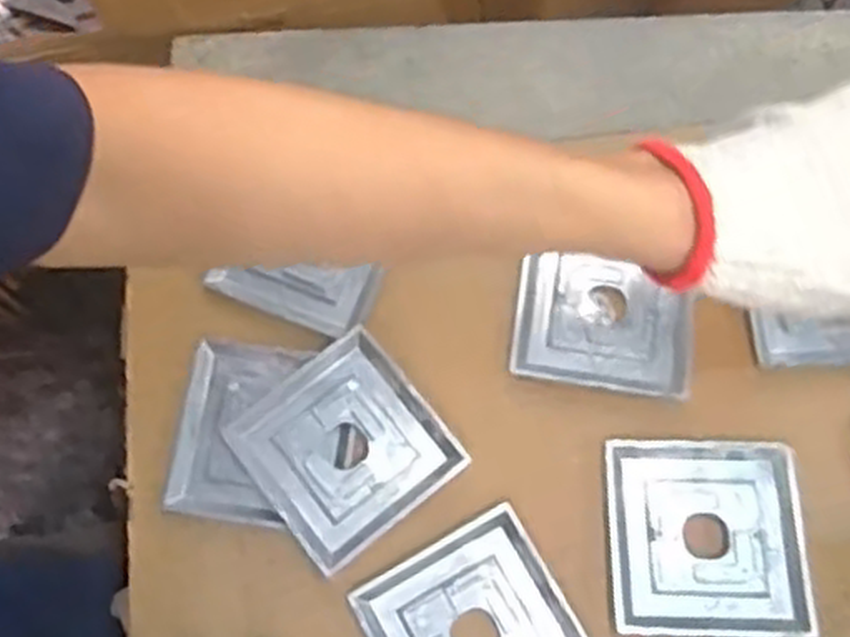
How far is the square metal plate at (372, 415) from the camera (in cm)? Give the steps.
Opposite edges: (270, 507), (417, 391)
Physical size ≈ 9.4 cm
Size in the image = √((417 - 270)² + (507 - 391)²) = 187 px
Focal length ≈ 950 px
Distance from the camera = focal length · physical size / size in the image = 950 · 9.4 / 187 = 47.8 cm
